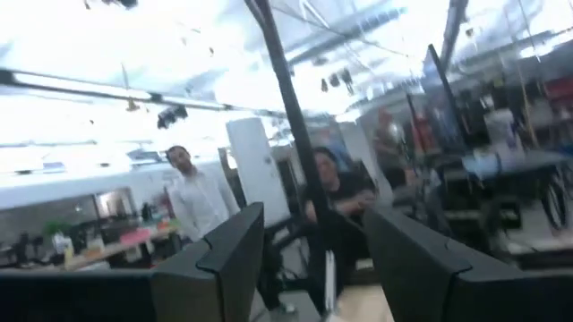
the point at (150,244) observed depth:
11.1 ft
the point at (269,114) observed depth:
14.4 ft
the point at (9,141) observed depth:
10.9 ft
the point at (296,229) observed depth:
3.7 ft
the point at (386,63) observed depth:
13.1 ft
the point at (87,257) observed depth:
8.2 ft
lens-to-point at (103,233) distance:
9.6 ft
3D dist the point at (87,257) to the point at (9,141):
6.5 ft
